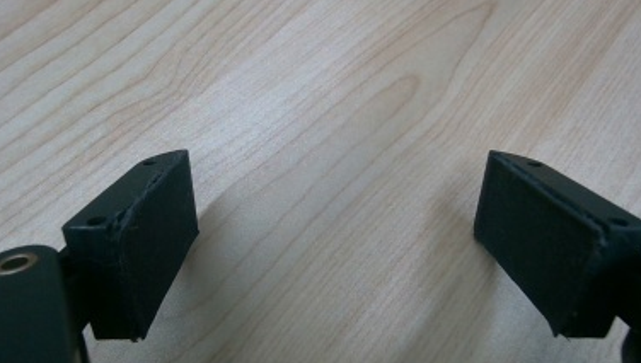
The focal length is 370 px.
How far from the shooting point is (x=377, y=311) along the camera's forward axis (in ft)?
0.316

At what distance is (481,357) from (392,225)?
0.130ft

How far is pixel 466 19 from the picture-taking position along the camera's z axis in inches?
5.47

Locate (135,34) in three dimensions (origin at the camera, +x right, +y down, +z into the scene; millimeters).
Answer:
(-65, -52, 130)

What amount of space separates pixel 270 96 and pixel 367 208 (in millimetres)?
49

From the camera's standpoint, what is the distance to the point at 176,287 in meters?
0.097

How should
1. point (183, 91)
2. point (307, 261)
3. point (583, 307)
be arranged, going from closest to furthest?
point (583, 307) → point (307, 261) → point (183, 91)

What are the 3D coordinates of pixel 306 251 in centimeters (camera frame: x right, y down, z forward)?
(-0.4, 1.9, 10.2)

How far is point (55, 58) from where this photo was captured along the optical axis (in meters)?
0.125

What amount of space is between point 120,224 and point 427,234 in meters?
0.078

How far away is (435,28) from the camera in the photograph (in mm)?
136

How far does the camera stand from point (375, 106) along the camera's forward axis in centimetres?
12.2

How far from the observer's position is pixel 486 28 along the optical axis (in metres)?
0.138

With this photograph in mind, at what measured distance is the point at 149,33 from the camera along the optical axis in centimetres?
13.0

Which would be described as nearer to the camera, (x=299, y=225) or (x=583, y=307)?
(x=583, y=307)

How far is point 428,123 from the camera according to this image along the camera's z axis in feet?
0.394

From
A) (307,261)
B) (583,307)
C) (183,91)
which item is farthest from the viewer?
(183,91)

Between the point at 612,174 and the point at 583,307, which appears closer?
the point at 583,307

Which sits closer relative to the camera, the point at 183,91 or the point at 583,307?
the point at 583,307

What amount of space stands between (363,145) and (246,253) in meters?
0.048

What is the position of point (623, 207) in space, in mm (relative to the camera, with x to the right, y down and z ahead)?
(90, 8, 111)

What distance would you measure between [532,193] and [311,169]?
0.059 m

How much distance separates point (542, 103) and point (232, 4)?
0.377 ft
